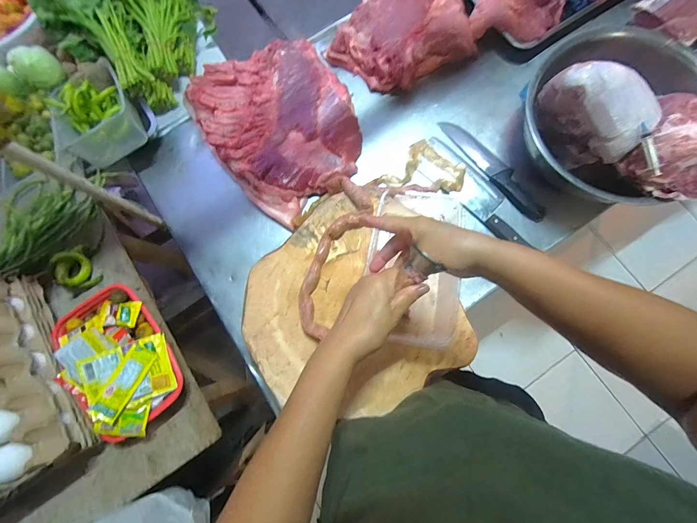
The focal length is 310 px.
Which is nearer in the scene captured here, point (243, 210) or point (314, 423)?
point (314, 423)

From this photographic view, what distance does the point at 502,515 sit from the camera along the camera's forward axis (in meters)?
0.180

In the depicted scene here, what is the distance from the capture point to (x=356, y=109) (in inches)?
29.83

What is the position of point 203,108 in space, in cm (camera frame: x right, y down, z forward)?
(-32.9, -34.7, 69.7)

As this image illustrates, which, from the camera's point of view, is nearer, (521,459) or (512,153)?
(521,459)

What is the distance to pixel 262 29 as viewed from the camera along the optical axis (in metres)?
1.729

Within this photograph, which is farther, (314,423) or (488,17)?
(488,17)

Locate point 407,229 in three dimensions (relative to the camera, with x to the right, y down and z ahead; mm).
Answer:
(69, -38, 363)

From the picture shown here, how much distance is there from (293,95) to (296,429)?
0.679 m

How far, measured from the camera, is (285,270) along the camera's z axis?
583 millimetres

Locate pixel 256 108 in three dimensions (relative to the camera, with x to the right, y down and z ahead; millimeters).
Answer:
(-209, -347, 699)

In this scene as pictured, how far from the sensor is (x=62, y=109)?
25.94 inches

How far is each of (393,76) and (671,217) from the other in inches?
57.46

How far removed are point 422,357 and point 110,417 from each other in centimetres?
47.8

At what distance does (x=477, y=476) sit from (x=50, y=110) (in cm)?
100.1

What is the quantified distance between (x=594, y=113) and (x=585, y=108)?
1.7 centimetres

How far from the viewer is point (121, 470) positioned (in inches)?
18.73

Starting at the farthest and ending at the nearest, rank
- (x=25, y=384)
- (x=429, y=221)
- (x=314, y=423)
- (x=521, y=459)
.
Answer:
(x=25, y=384), (x=429, y=221), (x=314, y=423), (x=521, y=459)

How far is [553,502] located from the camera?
0.174 metres

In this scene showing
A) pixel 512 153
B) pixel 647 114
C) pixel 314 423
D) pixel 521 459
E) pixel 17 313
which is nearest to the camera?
pixel 521 459

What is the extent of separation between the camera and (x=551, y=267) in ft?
0.974

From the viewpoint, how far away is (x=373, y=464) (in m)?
0.311

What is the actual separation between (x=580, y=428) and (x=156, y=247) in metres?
1.523
